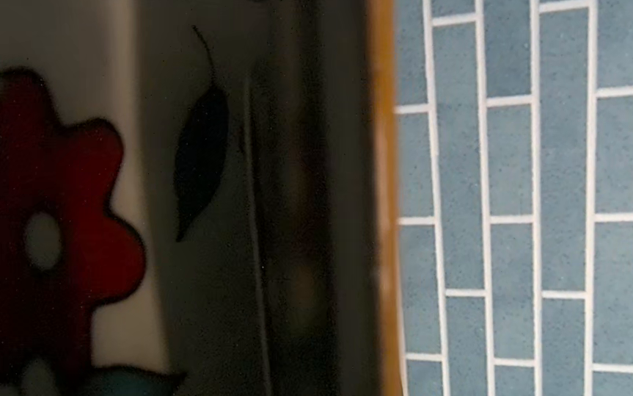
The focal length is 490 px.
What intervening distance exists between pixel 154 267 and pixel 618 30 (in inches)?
15.08

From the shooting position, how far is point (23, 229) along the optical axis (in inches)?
2.73

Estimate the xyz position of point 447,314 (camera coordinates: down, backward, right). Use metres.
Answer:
(0.101, -0.439, 0.121)

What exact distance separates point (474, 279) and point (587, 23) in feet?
0.70

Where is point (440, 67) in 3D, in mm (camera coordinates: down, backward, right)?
(-99, -399, 103)

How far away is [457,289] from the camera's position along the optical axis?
43.1 centimetres

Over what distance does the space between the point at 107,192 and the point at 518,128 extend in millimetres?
366

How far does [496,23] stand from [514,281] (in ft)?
0.66

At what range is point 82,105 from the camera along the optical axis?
3.11 inches

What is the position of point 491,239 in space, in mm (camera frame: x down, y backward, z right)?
(35, -412, 152)

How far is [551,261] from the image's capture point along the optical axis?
1.304ft

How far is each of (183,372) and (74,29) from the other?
6.3 cm

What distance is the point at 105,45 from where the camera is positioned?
0.272ft

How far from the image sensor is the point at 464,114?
1.311 feet

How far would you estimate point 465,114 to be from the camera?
1.311ft

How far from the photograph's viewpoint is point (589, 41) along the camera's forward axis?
357 mm

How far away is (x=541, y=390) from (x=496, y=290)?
0.10 m

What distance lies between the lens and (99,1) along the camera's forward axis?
0.08 meters
